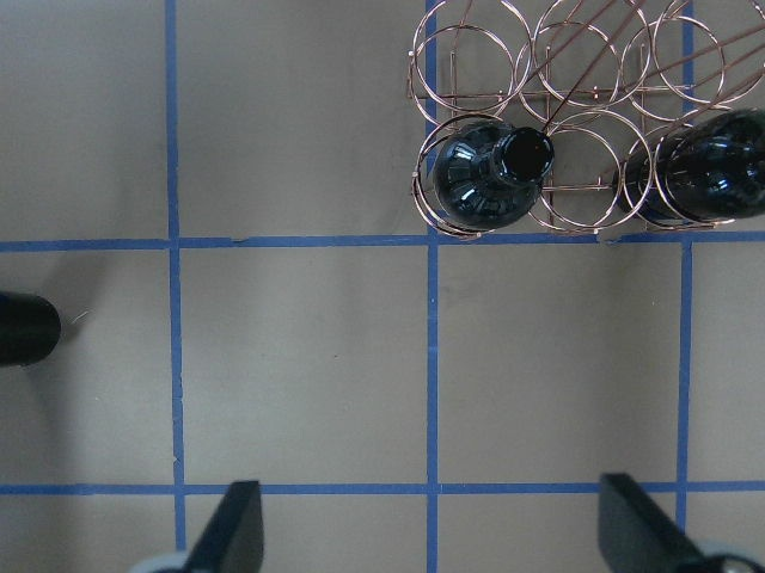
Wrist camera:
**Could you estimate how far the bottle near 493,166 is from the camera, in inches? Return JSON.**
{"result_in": 11.0}

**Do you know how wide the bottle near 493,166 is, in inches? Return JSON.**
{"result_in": 2.7}

